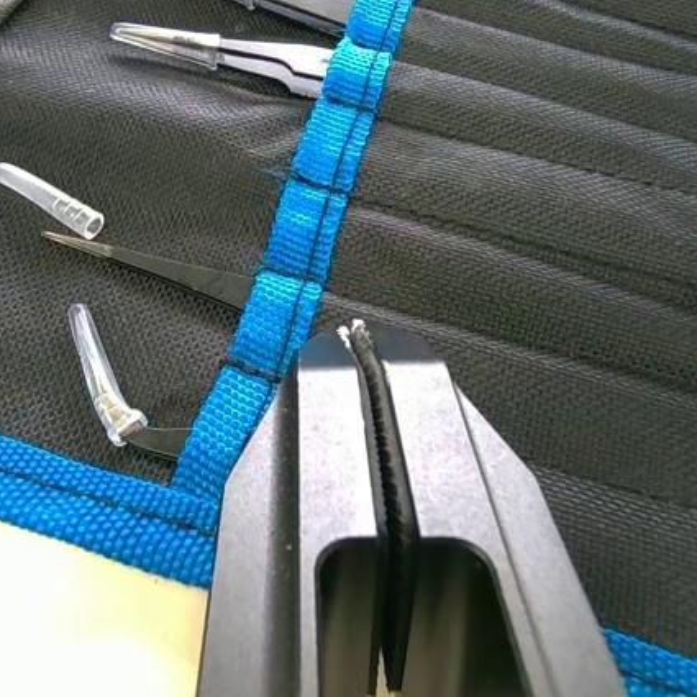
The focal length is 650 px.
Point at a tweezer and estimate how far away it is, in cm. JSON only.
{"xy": [292, 64], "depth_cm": 13.8}
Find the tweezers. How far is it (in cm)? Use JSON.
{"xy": [227, 287], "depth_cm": 11.6}
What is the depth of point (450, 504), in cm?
6.1
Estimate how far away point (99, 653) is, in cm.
9.2
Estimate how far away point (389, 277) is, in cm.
11.7
